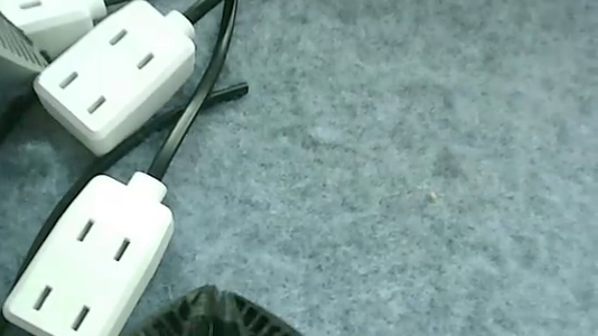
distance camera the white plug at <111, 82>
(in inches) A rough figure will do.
around 6 in
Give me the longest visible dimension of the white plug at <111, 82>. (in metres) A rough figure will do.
around 0.06 m
